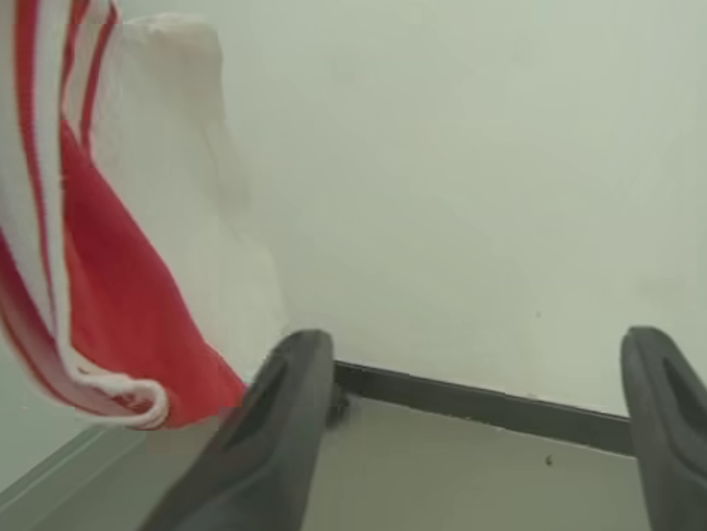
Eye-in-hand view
- the surface at 369,14 depth value: 68.2cm
- sensor-to-surface at 340,225 distance: 83.6cm
- sensor-to-surface at 597,325 distance: 67.8cm
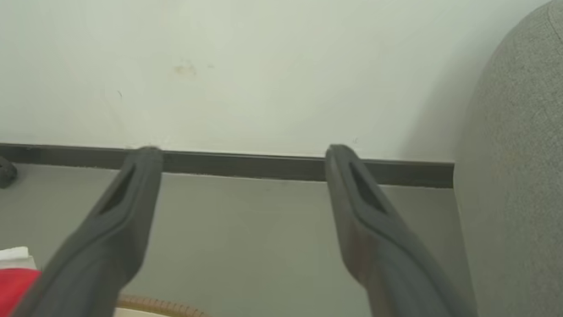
- the surface at 285,71 depth value: 54.5cm
- sensor-to-surface at 156,56 distance: 57.0cm
- sensor-to-surface at 246,180 distance: 69.3cm
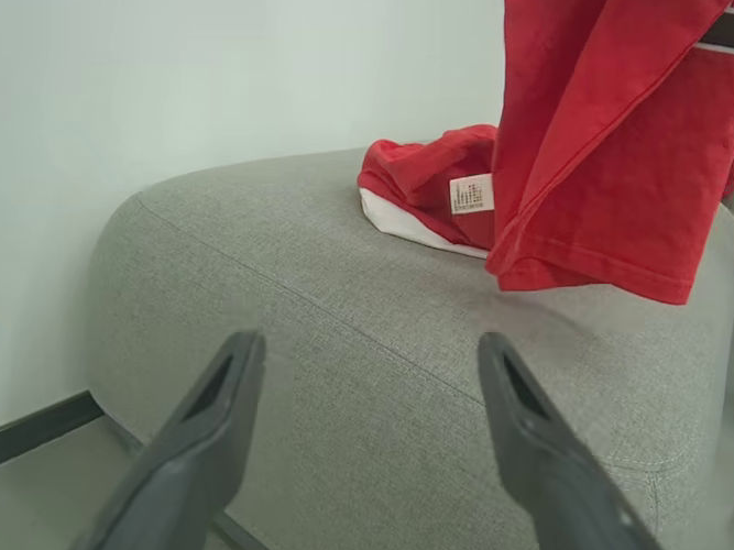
- the seat seen at 364,373 depth value: 35.6cm
- sensor-to-surface at 328,497 distance: 37.6cm
- sensor-to-surface at 489,161 distance: 41.4cm
